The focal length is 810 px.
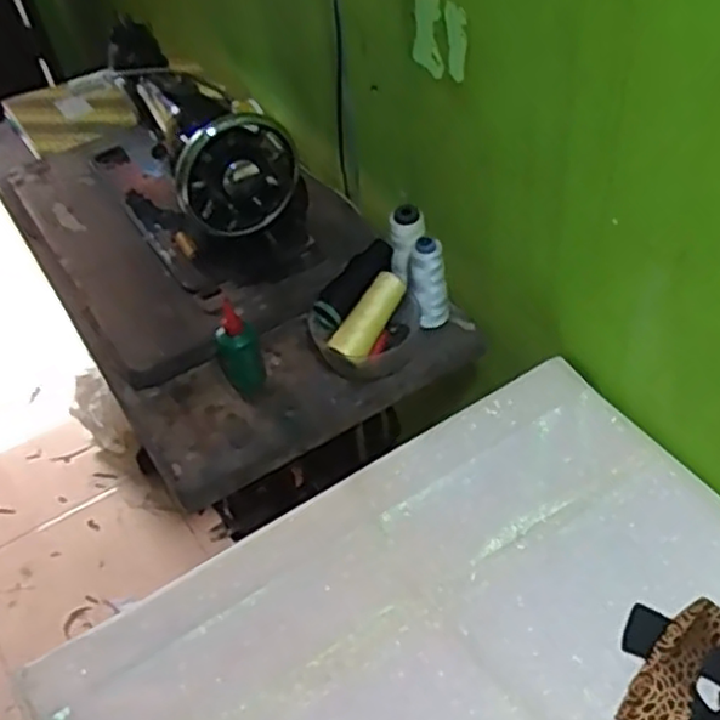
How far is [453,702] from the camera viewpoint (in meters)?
0.652

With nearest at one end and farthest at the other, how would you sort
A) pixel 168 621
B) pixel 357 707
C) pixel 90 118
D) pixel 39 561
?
pixel 357 707
pixel 168 621
pixel 90 118
pixel 39 561

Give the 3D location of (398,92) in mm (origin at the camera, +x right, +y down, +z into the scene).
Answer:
(48, -320, 991)

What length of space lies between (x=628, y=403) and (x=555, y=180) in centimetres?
24.2

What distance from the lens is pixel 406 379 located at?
92.0cm

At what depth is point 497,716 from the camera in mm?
642

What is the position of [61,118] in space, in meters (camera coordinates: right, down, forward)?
(-0.460, -0.372, 1.312)

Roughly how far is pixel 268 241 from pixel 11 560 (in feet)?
3.503

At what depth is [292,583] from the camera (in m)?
0.748

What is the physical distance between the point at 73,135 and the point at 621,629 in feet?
3.539

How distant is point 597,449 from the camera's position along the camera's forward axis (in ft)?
2.632

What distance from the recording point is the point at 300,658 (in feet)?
2.284

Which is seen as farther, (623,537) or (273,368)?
(273,368)

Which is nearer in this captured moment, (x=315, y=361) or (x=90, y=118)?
(x=315, y=361)

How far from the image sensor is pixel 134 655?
71.1 centimetres

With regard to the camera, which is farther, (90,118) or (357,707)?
(90,118)

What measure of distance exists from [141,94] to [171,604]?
25.96 inches

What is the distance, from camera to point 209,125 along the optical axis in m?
0.838

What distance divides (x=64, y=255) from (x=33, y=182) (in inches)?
8.50

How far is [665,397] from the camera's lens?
766 mm

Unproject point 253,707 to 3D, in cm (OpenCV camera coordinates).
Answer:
(-8.8, 29.0, 67.1)

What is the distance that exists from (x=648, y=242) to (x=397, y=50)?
0.399 m

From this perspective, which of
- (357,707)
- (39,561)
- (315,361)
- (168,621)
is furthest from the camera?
(39,561)
